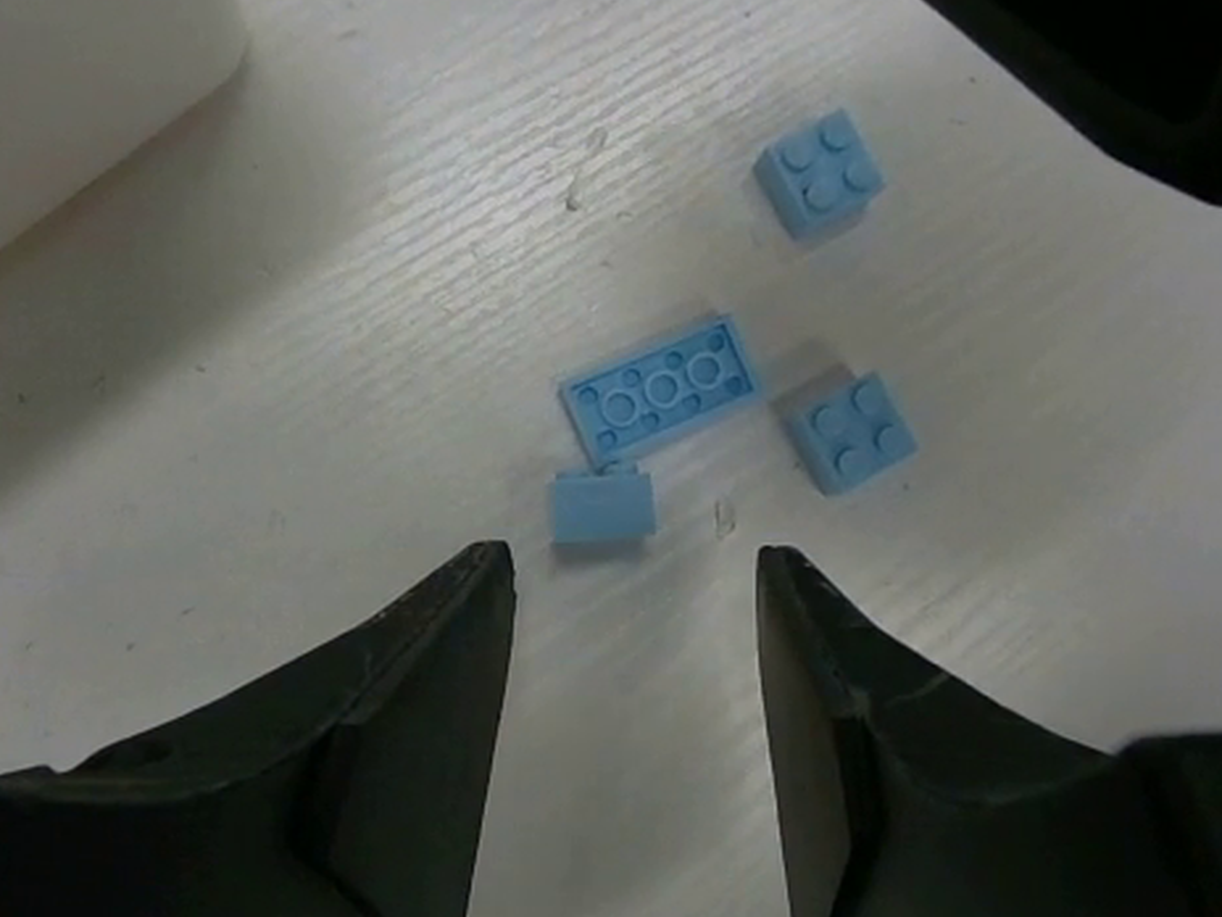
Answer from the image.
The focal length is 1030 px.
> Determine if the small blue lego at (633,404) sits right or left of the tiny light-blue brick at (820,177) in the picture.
Left.
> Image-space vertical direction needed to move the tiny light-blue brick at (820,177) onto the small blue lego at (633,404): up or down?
Down.
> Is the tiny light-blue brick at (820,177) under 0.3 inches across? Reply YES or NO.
NO.
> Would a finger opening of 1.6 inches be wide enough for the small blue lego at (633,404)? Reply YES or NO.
YES.
